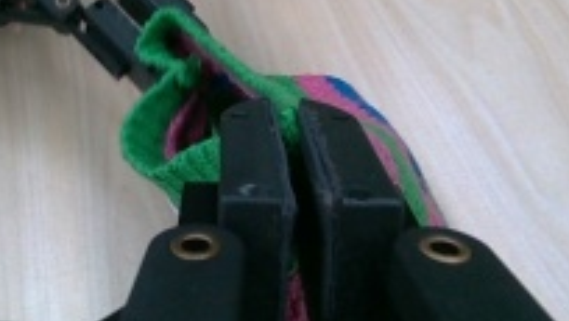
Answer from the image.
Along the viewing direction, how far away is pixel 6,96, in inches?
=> 11.3 in
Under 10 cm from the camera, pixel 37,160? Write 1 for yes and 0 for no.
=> 0
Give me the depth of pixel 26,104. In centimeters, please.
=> 28.4 cm
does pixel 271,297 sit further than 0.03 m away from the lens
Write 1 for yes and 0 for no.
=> 1
